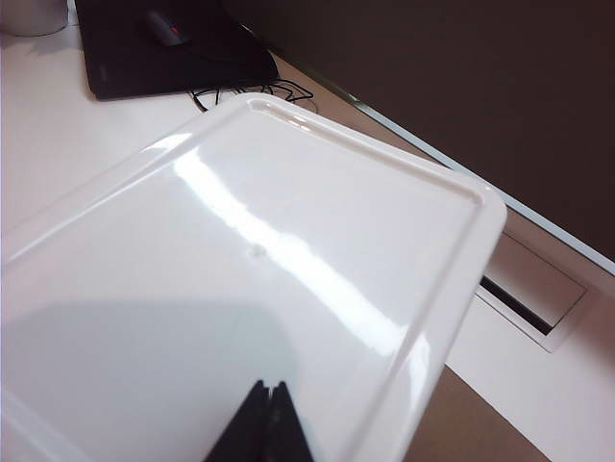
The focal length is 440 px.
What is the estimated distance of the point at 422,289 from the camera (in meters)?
0.138

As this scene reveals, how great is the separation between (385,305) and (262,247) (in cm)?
4.2

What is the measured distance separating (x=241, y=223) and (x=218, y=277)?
2.2cm

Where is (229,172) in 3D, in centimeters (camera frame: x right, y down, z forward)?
(-3.1, -2.1, 16.1)

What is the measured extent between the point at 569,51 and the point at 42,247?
1.515 ft

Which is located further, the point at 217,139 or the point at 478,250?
the point at 217,139

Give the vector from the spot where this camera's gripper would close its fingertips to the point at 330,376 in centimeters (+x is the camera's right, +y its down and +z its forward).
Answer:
(1.3, 0.2, 2.0)

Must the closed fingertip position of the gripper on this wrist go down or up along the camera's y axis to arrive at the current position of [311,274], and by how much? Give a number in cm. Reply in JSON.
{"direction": "up", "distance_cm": 2.3}

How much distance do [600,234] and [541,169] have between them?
9.2 cm

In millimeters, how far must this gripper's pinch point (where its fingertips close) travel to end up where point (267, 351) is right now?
22

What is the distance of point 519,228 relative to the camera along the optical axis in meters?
0.535

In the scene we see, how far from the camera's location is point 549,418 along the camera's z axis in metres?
0.375

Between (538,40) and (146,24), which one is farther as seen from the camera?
(146,24)

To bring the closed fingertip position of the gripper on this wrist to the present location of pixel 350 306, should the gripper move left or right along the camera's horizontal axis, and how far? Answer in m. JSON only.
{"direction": "right", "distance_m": 0.020}

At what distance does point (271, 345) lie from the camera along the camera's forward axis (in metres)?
0.118

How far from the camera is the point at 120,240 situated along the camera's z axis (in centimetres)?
13.5

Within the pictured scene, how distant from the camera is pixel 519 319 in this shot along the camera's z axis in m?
0.442

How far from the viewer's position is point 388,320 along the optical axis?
0.129 meters

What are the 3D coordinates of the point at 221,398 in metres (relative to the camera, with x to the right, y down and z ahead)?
(-0.022, 0.041, 0.107)

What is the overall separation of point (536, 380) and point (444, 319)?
0.331 meters

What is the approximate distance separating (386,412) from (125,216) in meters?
0.099

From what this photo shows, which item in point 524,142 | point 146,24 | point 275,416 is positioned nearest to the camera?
point 275,416

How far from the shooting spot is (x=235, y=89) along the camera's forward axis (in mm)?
698

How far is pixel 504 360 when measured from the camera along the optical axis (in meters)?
0.408

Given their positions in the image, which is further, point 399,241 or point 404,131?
point 404,131

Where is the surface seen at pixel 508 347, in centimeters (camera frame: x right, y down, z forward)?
(18.6, 11.3, 41.8)

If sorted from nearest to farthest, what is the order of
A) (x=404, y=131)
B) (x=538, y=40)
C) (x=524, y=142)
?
(x=538, y=40)
(x=524, y=142)
(x=404, y=131)
